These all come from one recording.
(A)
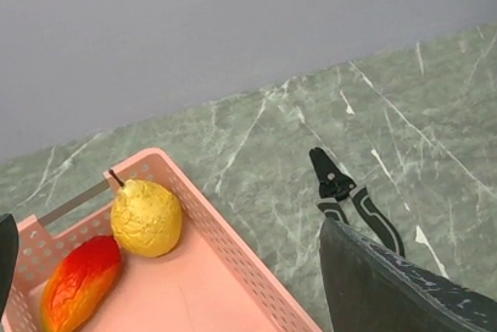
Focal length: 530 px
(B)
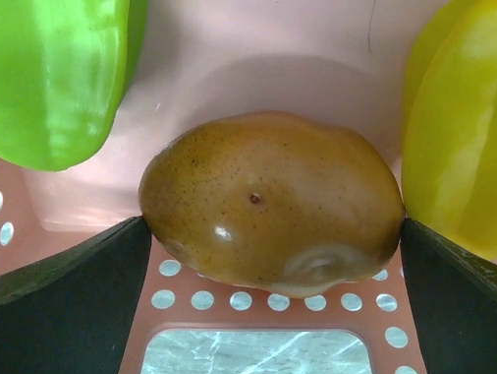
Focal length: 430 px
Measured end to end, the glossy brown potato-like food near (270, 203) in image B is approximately 8.5 cm.
